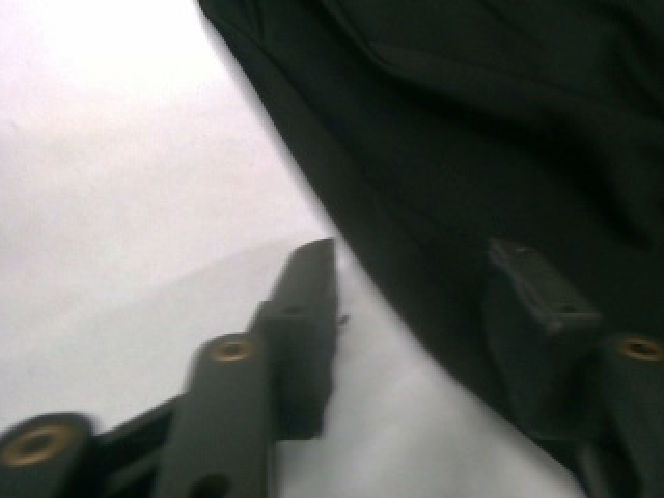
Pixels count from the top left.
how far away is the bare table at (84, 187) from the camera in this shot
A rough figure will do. 12 centimetres.
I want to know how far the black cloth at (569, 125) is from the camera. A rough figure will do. 14 centimetres.
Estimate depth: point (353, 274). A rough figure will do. 10 centimetres.
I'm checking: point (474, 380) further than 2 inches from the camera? Yep.
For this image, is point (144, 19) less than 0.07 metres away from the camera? Nope.
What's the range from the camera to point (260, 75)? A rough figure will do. 13 centimetres.
